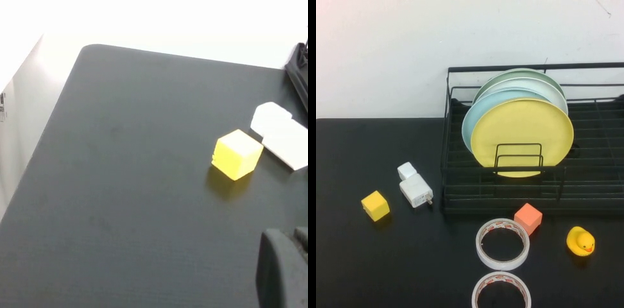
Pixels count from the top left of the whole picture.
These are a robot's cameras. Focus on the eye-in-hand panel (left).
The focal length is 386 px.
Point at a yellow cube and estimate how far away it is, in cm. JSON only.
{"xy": [235, 154], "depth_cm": 41.6}
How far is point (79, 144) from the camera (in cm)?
44.7
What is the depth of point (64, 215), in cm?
36.2
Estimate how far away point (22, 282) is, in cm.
30.5
